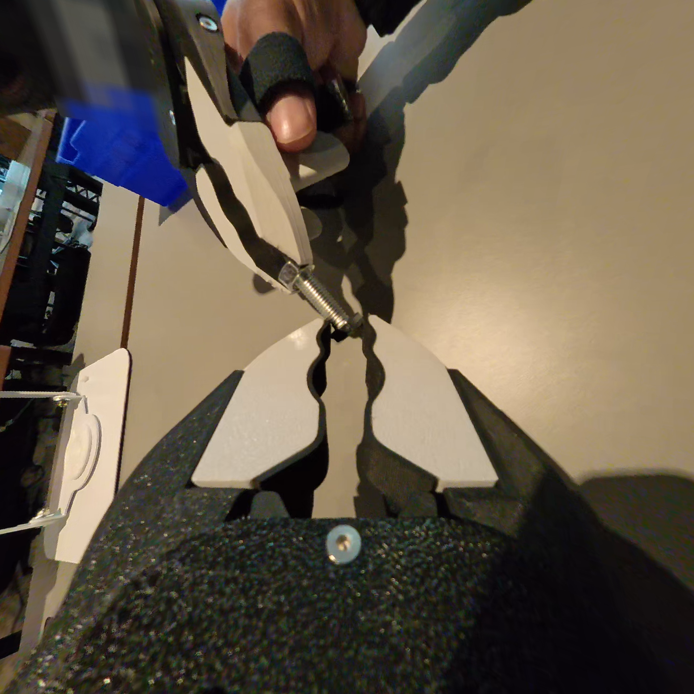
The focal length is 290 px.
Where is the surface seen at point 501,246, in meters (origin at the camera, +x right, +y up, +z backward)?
(0.080, 0.052, -0.151)

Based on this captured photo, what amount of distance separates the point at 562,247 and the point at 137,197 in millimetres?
560

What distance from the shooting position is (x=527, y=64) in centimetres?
16.4

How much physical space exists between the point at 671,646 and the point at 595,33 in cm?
26.5

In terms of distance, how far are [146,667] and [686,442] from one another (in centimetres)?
16.1

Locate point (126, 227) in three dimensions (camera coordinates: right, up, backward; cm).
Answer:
(-33.7, 18.3, -44.6)

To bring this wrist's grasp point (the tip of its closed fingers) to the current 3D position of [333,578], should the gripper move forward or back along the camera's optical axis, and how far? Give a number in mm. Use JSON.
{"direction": "back", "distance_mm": 98}

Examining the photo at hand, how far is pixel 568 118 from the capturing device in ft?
0.482

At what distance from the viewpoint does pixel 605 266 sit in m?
0.126

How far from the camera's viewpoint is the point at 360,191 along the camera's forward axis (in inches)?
8.27

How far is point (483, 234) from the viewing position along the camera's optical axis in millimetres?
157

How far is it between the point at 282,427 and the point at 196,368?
231 mm

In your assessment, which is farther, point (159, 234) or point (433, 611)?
point (159, 234)

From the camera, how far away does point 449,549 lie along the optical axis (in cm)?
4.9

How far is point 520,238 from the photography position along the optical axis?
147 mm

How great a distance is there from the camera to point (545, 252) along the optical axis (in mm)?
140

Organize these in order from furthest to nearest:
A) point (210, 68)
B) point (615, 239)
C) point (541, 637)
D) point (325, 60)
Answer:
point (325, 60) → point (615, 239) → point (210, 68) → point (541, 637)

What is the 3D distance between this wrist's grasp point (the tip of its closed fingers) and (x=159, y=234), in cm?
36.6

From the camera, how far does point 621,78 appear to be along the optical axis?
138 mm

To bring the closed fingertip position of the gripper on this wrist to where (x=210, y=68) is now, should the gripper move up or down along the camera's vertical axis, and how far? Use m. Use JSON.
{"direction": "up", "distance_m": 0.092}

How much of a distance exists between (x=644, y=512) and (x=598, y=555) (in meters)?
0.023

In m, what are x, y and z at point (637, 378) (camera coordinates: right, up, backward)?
(0.113, -0.012, -0.114)

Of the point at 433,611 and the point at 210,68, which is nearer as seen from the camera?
the point at 433,611

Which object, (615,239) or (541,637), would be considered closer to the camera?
(541,637)

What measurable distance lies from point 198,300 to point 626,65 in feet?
1.100

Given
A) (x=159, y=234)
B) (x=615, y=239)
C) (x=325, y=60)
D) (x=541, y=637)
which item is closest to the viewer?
(x=541, y=637)

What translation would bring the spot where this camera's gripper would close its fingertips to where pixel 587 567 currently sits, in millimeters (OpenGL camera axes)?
(43, -49, 93)
